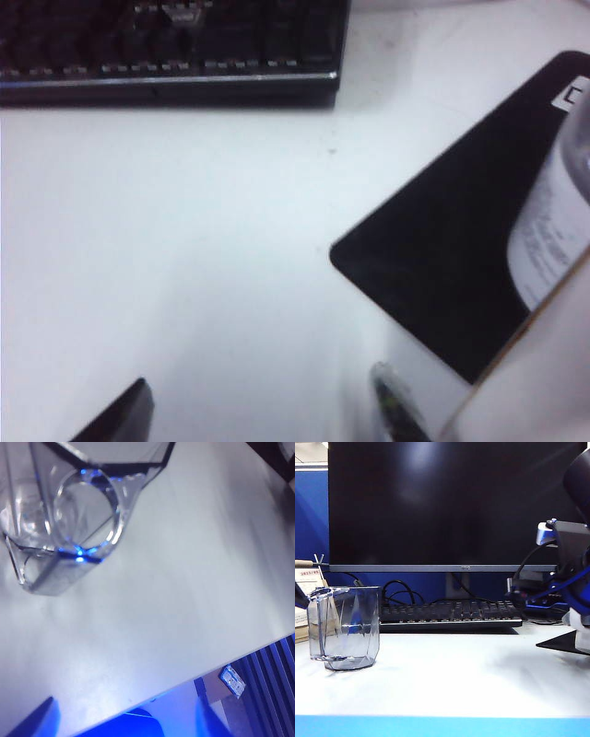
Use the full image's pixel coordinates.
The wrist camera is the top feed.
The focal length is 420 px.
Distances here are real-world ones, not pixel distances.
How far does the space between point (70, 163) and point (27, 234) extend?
50 mm

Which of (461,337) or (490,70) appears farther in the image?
(490,70)

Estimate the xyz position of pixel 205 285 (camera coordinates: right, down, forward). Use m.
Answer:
(-0.042, 0.029, 0.185)

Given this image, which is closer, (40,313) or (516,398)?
(516,398)

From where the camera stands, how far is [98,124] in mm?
263

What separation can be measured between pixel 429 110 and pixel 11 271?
232 mm

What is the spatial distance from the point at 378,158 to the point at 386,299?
0.273 feet

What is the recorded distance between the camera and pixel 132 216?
0.703ft

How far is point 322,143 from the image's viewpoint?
233 millimetres

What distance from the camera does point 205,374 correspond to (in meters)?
0.162

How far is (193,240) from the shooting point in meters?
0.201

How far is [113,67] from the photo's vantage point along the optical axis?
24.6 centimetres

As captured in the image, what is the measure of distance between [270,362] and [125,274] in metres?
0.082

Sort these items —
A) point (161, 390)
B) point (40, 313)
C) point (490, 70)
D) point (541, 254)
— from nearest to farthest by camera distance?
point (541, 254) → point (161, 390) → point (40, 313) → point (490, 70)

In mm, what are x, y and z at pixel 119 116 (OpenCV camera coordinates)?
(-114, -65, 265)

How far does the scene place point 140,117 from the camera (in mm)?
262

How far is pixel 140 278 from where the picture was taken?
0.627 ft
